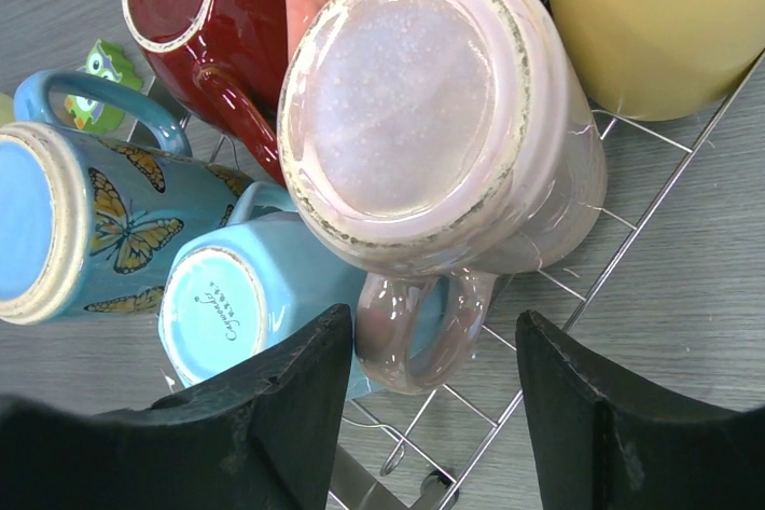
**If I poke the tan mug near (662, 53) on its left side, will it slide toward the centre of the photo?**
no

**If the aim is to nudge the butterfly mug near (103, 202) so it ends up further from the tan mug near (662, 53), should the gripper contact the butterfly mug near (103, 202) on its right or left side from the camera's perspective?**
right

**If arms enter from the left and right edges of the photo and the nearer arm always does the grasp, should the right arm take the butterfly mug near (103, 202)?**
no

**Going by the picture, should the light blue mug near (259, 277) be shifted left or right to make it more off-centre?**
left

